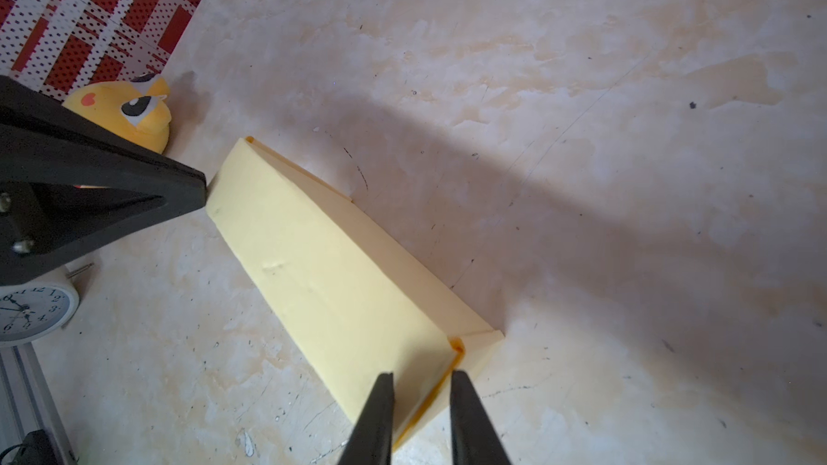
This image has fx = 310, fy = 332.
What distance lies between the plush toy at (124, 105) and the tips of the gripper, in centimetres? Distance is 41.0 centimetres.
